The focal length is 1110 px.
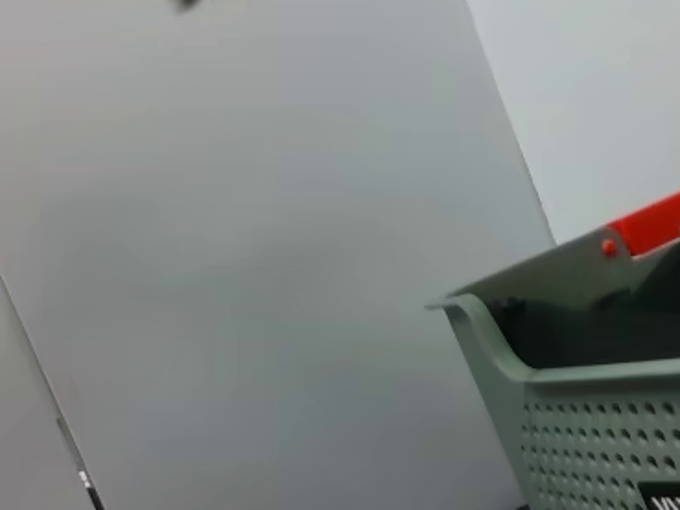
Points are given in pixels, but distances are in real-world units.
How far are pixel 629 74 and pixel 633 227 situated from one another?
0.18 m

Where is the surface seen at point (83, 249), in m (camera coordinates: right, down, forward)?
(-0.169, -0.003, 0.755)

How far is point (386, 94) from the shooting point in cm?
83.8

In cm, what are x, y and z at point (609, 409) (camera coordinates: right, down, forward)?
(9.7, 5.6, 39.7)

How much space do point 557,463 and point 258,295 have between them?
1.236 feet

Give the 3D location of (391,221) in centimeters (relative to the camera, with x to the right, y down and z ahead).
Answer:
(3.8, -2.5, 83.1)

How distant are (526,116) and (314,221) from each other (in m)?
0.18

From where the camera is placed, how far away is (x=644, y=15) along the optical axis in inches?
27.56

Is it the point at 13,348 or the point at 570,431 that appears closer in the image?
the point at 570,431

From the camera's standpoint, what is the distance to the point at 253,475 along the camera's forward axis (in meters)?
0.78

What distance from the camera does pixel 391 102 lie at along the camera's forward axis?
839 millimetres

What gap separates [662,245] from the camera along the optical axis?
1.907 feet

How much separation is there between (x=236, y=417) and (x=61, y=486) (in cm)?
12.4

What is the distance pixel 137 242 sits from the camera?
2.517ft

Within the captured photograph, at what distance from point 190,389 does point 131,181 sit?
14.7 cm

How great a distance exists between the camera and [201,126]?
0.79 metres

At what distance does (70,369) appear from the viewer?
2.449 ft

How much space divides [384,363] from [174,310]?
0.524 feet

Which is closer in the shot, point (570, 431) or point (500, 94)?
point (570, 431)

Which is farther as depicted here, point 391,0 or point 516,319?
point 391,0

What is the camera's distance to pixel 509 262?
2.834 ft
